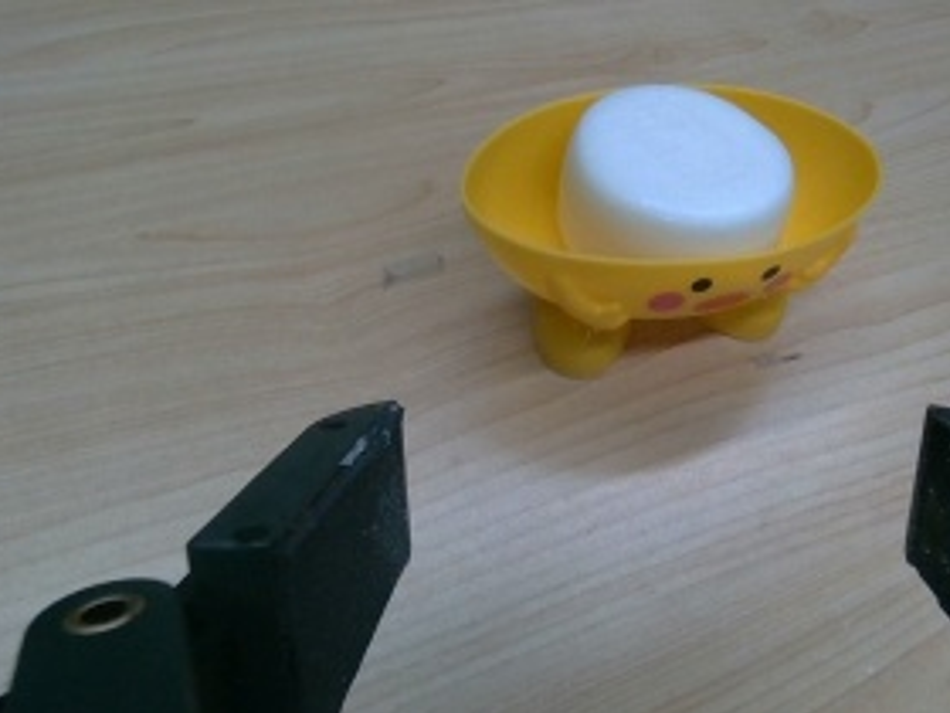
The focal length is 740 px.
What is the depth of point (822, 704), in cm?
18.6
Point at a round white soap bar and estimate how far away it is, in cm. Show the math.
Position in the image: (680, 168)
Opposite edges: (564, 171), (792, 171)
Span in pixels = 792 - 564 = 228 px
Actual span: about 6.2 cm
Depth = focal length * actual span / span in pixels = 740 * 6.2 / 228 = 20.1 cm
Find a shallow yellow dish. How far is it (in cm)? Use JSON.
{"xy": [598, 293], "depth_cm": 19.3}
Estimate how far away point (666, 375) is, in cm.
23.7
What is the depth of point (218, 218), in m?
0.250
